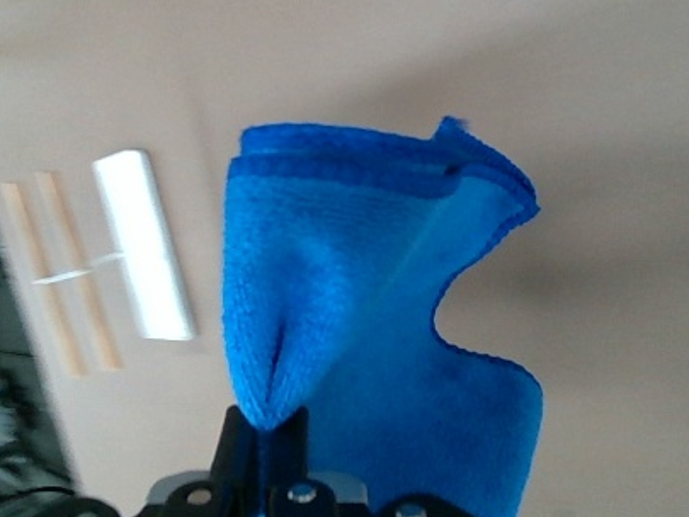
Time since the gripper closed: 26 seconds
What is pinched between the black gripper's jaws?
A blue cloth
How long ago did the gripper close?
26 seconds
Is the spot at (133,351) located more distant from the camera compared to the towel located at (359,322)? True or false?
True.
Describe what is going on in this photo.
A black gripper is holding a folded blue cloth above a plain beige surface. To the left is a shiny white or silver rectangular piece joined by a thin white rod to a pair of pale wooden-looking strips. A dark, cluttered area shows past the edge of the surface at the lower left.
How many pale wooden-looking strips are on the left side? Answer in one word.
Two
